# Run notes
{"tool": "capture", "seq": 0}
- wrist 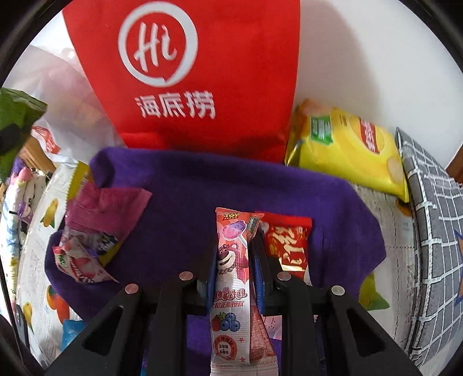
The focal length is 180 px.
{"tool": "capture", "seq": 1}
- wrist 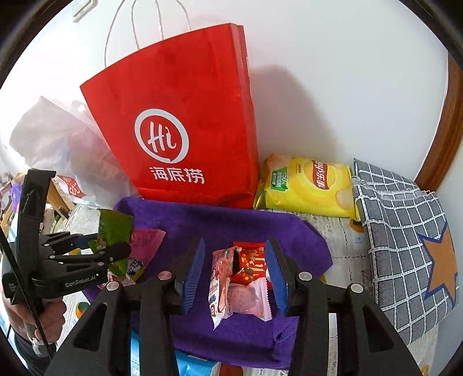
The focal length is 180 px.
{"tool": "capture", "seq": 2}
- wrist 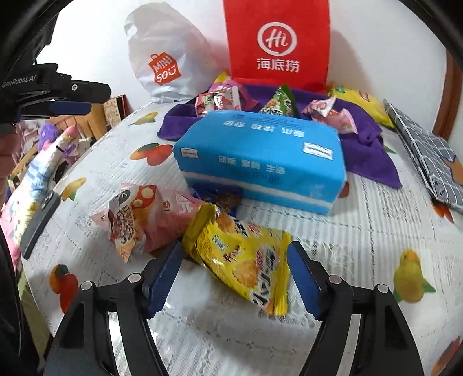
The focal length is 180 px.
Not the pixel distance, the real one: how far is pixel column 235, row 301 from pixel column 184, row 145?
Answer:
13.7 cm
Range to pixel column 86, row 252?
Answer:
13.9 cm
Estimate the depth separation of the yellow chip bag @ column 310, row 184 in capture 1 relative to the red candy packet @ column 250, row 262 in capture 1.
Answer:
5.0 cm
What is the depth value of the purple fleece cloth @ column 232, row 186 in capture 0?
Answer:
18.7 cm
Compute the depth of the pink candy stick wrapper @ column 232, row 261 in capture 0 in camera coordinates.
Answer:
9.8 cm
